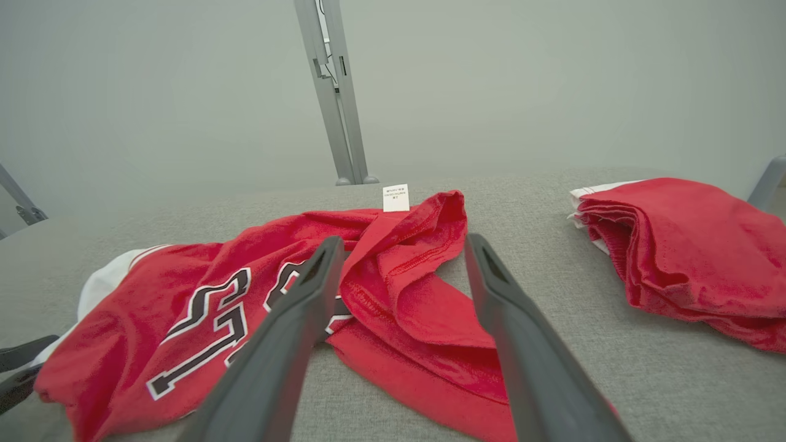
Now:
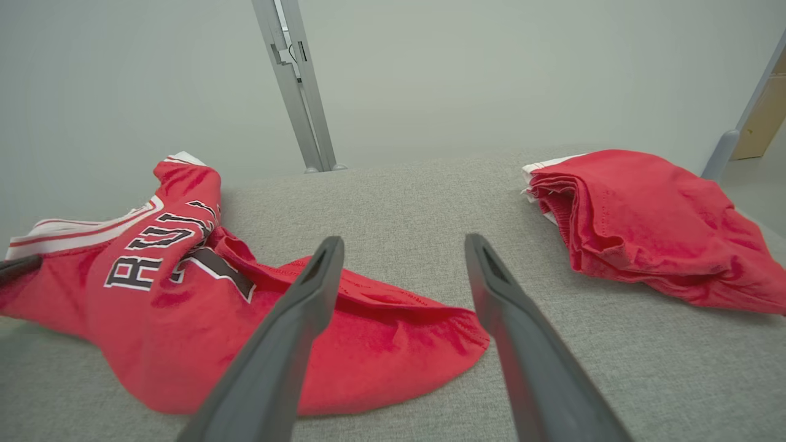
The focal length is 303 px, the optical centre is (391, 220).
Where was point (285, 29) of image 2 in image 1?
[326, 41]
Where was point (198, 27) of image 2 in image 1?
[245, 41]
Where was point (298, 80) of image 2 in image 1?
[336, 90]
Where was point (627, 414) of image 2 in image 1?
out of view
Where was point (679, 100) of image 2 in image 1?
[726, 124]
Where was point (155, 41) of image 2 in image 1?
[203, 52]
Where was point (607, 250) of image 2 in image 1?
[670, 287]
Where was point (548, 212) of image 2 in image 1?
[597, 240]
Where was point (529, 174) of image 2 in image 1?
[578, 199]
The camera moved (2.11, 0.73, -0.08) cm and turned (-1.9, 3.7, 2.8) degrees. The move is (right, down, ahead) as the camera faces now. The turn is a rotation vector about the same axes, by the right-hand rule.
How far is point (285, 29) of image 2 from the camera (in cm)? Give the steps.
Same point in image 1: (326, 41)
Lens distortion: small
Without the rotation = (326, 41) rotated by (1.9, -3.7, -2.8) degrees = (294, 28)
Disparity in x = 294 - 285 = 9 px, too small to triangulate
Depth: about 56.0 cm
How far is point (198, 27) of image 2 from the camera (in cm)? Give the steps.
Same point in image 1: (245, 41)
Lens distortion: small
Without the rotation = (245, 41) rotated by (1.9, -3.7, -2.8) degrees = (207, 29)
Disparity in x = 207 - 198 = 9 px, too small to triangulate
Depth: about 55.4 cm
